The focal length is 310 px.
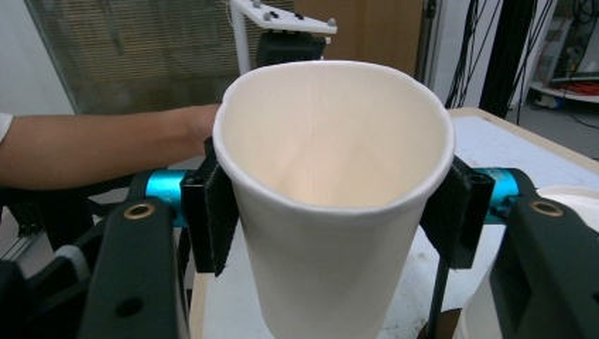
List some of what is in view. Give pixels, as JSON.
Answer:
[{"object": "paper cup", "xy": [332, 198]}]

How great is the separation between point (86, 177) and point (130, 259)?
347 mm

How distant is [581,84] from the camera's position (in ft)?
7.932

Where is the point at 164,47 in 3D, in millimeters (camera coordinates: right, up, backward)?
(-997, 902, -2264)

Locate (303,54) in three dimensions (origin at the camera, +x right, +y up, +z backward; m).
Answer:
(0.003, 0.089, -0.238)

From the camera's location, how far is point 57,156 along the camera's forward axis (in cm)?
32.0

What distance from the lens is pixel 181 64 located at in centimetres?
235.3

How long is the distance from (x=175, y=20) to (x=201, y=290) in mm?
2396

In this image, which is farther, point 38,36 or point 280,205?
point 38,36

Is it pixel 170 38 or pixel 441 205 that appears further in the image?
pixel 170 38

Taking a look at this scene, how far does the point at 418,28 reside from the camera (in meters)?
1.880

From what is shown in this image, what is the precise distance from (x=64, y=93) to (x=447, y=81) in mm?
2666

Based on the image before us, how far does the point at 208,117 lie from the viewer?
317mm

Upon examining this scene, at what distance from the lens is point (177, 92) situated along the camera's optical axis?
2.435 m

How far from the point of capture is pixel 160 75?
2337 mm

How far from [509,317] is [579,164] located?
0.508 m

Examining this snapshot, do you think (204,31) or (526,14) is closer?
(526,14)

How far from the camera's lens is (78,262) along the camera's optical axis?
68mm
